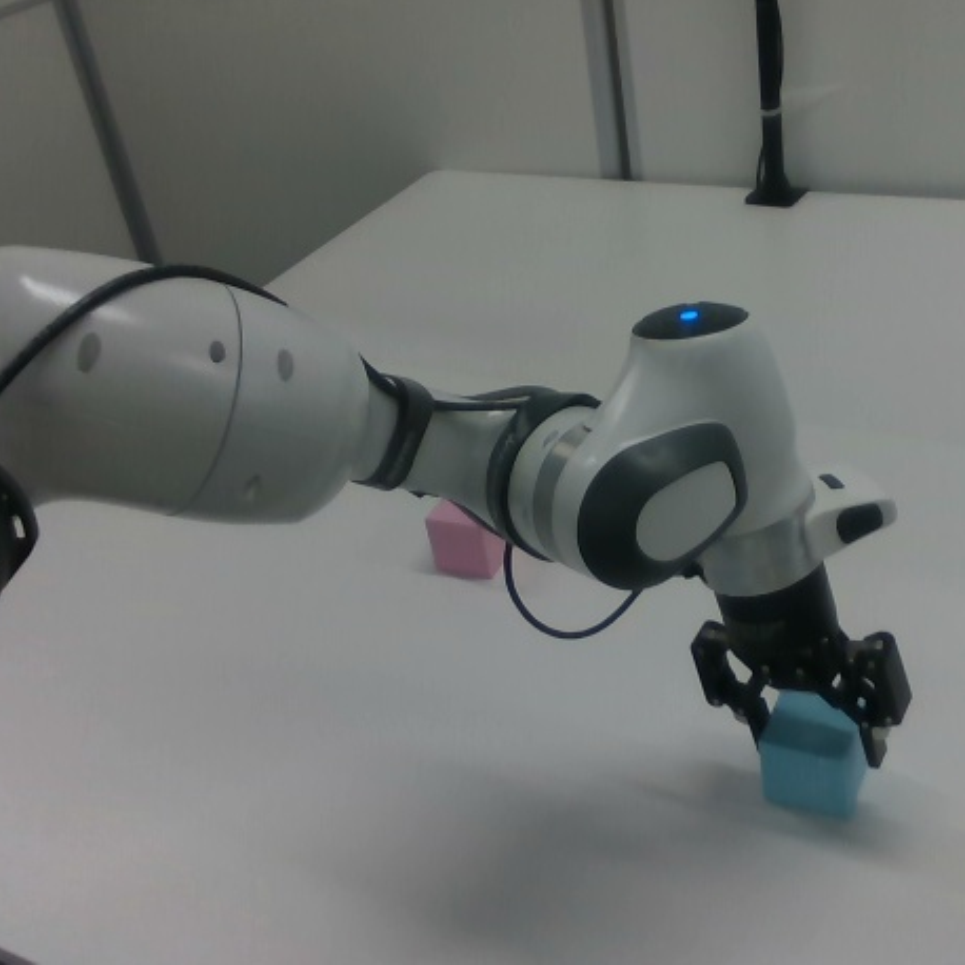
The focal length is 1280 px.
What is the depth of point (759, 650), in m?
0.822
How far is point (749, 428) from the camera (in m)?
0.737
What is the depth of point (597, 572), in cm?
70.8
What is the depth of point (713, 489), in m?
0.712
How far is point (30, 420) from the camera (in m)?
0.511
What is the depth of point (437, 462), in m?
0.753
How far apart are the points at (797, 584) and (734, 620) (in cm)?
4.8
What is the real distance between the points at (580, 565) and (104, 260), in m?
0.300
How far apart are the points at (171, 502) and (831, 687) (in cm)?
46.2
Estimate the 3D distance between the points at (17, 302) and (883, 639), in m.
0.556
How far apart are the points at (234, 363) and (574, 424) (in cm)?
23.5
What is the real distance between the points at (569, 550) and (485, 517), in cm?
9.0
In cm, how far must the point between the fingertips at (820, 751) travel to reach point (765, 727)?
4.2
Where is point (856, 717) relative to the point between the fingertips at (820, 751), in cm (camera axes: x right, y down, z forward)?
1.4, -3.5, -5.3
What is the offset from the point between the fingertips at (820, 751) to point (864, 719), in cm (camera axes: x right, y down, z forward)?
1.9, -3.4, -5.5
